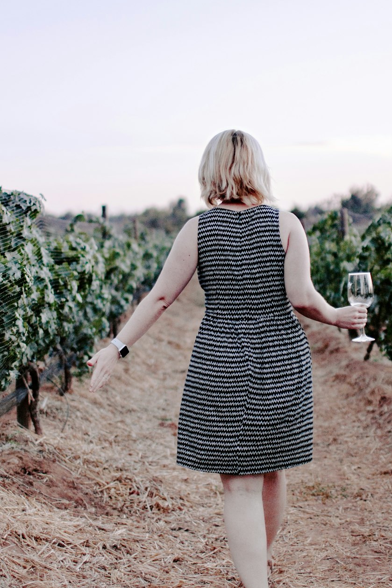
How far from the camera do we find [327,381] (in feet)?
29.1

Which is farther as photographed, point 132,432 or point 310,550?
point 132,432

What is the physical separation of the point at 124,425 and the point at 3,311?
2.34 m

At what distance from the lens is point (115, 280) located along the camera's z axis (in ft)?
32.1

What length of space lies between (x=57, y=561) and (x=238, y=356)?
1455 millimetres

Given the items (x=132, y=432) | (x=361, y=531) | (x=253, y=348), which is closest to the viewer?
(x=253, y=348)

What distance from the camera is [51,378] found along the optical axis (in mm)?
7585

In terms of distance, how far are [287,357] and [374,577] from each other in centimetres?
138

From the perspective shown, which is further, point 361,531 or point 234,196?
point 361,531

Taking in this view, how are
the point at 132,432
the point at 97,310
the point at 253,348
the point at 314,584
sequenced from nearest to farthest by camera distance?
1. the point at 253,348
2. the point at 314,584
3. the point at 132,432
4. the point at 97,310

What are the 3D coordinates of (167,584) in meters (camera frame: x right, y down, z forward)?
(-0.12, 1.22, 3.50)

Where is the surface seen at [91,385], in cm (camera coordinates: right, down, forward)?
(-34, 29, 263)

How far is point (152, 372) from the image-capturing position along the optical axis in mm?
10145

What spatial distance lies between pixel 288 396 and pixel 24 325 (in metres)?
2.82

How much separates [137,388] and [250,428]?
244 inches

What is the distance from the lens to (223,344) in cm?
279

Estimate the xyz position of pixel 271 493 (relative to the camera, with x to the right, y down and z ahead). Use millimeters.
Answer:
(273, 717, 2942)

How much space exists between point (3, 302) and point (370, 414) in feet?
11.4

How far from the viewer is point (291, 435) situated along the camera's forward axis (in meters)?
2.80

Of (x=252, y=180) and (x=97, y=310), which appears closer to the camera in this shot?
(x=252, y=180)

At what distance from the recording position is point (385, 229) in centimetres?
745

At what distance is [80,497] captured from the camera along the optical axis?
4642mm

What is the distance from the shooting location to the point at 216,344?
9.18 ft
